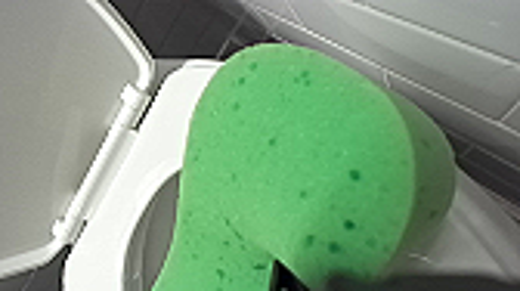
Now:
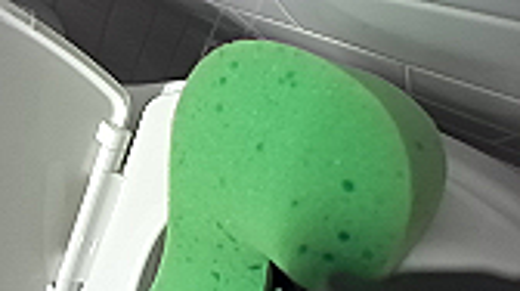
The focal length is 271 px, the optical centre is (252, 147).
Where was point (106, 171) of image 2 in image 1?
[125, 126]
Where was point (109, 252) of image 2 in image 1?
[115, 197]
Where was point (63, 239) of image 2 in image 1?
[76, 180]
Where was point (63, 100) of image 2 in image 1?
[99, 59]
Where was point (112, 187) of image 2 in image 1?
[127, 142]
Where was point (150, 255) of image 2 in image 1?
[150, 204]
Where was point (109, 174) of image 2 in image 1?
[127, 130]
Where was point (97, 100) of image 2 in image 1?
[127, 64]
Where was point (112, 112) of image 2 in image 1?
[138, 77]
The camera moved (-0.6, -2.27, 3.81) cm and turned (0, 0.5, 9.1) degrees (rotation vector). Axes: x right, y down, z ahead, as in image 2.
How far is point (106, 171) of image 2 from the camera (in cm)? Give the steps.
Match in image 1: (125, 126)
Lens distortion: small
Without the rotation = (125, 126) rotated by (0, -0.5, -9.1) degrees = (120, 147)
Parallax in y = 147 - 171 = -24 px
Pixels from centre = 147 - 147 = 0 px
Depth = (focal length × move down - pixels from centre × move ahead) / parallax = (271 × (-2.27) - 0 × 3.81) / (-24) = (-615.17 - 0) / (-24) = -615.17 / (-24) = 25.6 cm
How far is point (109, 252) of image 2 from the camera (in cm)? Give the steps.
Match in image 1: (115, 197)
Lens distortion: small
Without the rotation = (115, 197) rotated by (0, -0.5, -9.1) degrees = (122, 219)
Parallax in y = 219 - 252 = -33 px
Pixels from centre = 219 - 147 = 72 px
Depth = (focal length × move down - pixels from centre × move ahead) / parallax = (271 × (-2.27) - 72 × 3.81) / (-33) = (-615.17 - 274.32) / (-33) = -889.49 / (-33) = 27.0 cm
